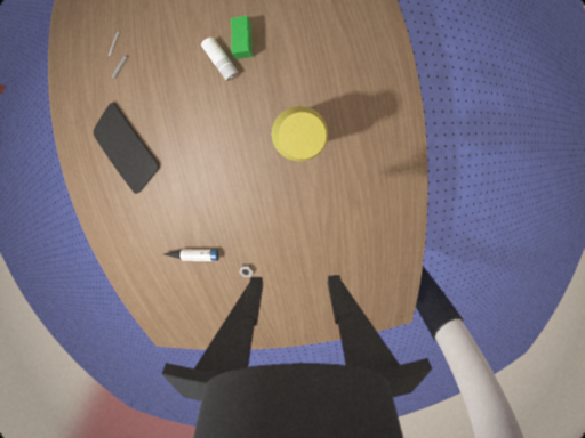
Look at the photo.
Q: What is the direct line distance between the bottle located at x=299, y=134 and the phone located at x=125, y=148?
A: 11.4 inches.
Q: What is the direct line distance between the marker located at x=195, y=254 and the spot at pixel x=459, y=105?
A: 49.5 inches.
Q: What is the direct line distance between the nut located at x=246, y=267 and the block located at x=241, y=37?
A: 12.4 inches.
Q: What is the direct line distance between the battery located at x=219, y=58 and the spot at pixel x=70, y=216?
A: 66.9 inches.
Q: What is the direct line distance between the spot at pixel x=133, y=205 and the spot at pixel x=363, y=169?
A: 14.2 inches.
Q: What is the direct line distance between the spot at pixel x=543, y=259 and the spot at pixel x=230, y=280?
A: 110.2 inches.
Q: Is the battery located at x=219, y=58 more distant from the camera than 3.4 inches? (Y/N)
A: Y.
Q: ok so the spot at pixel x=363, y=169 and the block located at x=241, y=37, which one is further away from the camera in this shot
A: The spot at pixel x=363, y=169.
